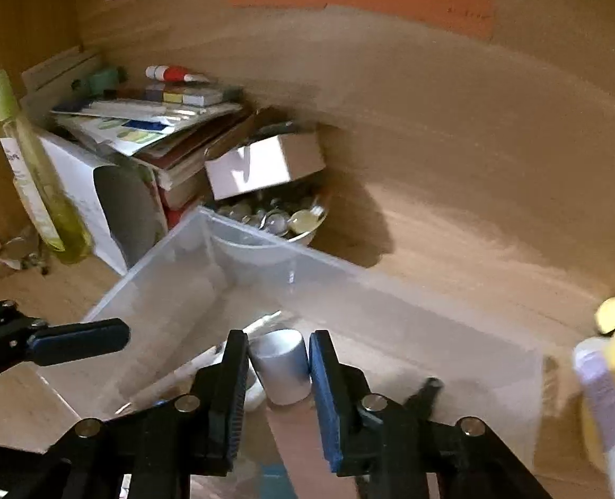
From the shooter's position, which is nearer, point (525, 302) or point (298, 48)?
point (298, 48)

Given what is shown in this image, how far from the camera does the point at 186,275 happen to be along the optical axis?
0.760 feet

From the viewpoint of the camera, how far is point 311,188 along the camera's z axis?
0.28m

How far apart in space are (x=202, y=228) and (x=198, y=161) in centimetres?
6.0

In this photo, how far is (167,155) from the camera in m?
0.22

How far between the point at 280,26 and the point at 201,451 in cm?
27.5

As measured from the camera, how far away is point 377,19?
0.610 feet

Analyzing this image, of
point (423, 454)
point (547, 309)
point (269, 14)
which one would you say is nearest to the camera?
point (423, 454)

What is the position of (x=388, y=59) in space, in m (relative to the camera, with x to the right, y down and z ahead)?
(0.062, -0.137, 0.203)

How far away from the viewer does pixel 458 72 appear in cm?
18.5

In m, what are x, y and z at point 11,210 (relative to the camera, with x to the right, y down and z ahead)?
(-0.390, -0.058, 0.299)

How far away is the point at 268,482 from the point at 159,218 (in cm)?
22.6

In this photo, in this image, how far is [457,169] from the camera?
232 millimetres

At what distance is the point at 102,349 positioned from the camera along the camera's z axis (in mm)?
134

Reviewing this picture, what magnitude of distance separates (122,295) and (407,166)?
230 mm

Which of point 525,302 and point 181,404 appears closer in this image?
point 181,404

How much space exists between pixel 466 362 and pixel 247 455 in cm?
15.9

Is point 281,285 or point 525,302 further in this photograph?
point 525,302

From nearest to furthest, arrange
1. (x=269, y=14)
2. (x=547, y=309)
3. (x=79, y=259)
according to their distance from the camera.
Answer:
(x=269, y=14) → (x=547, y=309) → (x=79, y=259)

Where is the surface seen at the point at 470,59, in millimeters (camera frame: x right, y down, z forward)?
(114, -128, 175)

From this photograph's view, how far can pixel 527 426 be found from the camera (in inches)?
5.01

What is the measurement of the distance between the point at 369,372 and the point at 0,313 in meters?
0.24

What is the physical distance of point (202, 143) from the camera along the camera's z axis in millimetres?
251
